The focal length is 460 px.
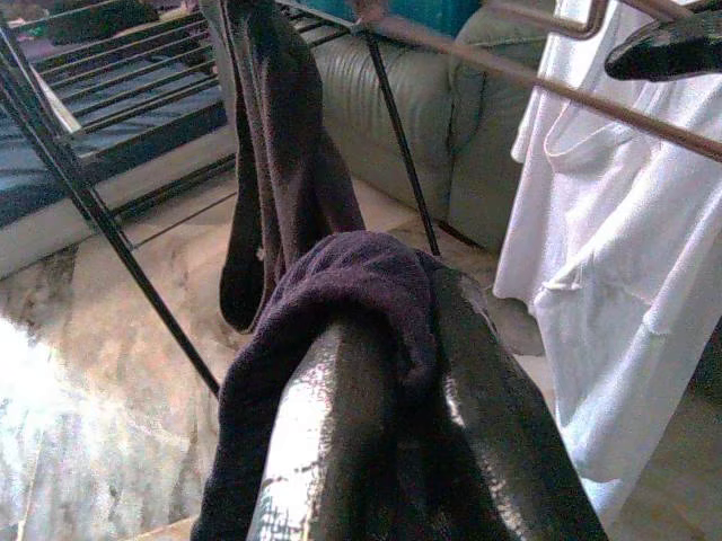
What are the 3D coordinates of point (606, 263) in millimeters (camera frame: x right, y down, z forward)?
(225, -6, 429)

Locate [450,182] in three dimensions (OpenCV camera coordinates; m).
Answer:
(0.172, -0.182, 0.951)

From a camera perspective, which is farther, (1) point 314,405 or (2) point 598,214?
(2) point 598,214

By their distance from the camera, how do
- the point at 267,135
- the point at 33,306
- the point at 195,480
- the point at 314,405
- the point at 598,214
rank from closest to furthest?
the point at 314,405 < the point at 267,135 < the point at 598,214 < the point at 195,480 < the point at 33,306

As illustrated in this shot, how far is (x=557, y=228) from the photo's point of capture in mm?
563

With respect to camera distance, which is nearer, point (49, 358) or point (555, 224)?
point (555, 224)

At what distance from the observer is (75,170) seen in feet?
1.836

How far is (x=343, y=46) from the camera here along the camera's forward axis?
3.135 ft

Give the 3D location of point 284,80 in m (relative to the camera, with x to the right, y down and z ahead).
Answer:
(-0.030, -0.069, 0.165)

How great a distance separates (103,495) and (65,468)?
0.094 meters

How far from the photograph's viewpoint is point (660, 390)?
432 millimetres

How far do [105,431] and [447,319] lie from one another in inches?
37.01

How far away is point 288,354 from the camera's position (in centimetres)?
7.4

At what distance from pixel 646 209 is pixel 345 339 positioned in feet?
1.314

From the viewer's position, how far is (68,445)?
0.805m

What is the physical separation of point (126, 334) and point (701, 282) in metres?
0.976

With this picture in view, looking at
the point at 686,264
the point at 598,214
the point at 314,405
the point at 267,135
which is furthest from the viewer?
the point at 598,214

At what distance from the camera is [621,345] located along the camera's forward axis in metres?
0.456

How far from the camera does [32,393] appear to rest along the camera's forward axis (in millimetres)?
875

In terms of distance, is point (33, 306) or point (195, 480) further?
point (33, 306)

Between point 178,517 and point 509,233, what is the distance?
695 millimetres

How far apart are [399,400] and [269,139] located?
0.134 m

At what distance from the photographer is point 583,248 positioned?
0.460 metres
